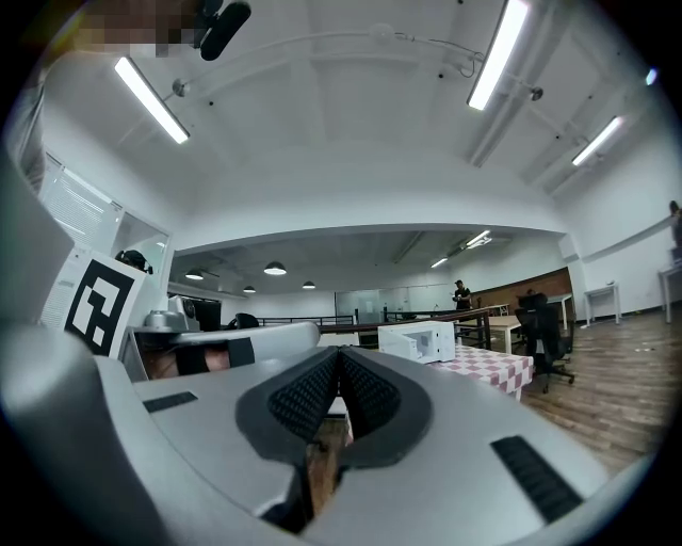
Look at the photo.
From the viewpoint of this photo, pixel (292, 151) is 227 cm away.
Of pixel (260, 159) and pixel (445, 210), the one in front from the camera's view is pixel (445, 210).
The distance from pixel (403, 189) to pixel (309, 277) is 503 cm.
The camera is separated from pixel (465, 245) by 433 cm.
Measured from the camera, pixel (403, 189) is 206 cm away.
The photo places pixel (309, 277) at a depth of 635 cm.
